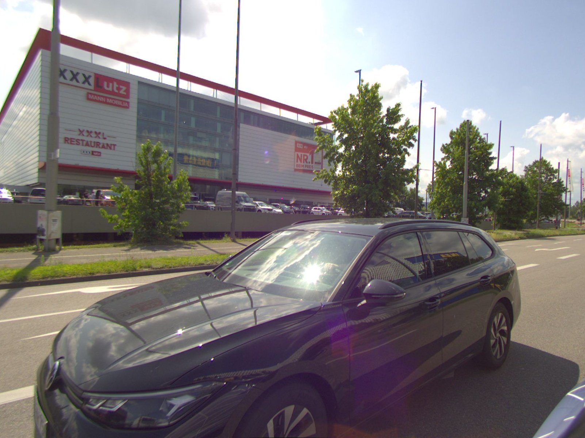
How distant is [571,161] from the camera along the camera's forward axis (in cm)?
6113

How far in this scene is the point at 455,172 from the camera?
35.7 meters

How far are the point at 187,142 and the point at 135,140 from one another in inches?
430

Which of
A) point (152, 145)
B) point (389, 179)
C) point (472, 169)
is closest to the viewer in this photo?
point (152, 145)

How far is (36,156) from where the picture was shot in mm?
59381

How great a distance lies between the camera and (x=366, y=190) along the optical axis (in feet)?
76.3

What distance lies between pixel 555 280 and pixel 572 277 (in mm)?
668

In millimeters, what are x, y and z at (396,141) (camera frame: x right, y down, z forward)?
(7172, -5119, 25040)

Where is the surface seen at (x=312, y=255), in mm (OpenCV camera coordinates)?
(226, 395, 4095)

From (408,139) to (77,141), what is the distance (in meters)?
60.3

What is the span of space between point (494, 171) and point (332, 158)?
18756 millimetres

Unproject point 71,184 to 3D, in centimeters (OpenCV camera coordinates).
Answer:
(-3854, -572, 6258)

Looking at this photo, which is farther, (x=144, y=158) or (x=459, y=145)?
(x=459, y=145)

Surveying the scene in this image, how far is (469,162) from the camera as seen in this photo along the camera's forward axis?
3230 centimetres

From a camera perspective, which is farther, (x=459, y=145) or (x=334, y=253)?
(x=459, y=145)

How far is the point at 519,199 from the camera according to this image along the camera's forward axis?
1698 inches

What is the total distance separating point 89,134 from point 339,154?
56.6 metres

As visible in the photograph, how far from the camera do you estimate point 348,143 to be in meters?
24.3

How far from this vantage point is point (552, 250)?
55.5ft

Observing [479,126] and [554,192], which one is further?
[554,192]

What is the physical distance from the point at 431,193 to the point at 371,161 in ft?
50.1

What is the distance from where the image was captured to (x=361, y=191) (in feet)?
77.9

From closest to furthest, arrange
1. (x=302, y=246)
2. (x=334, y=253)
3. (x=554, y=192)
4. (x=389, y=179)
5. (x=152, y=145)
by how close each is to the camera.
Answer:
(x=302, y=246) < (x=334, y=253) < (x=152, y=145) < (x=389, y=179) < (x=554, y=192)
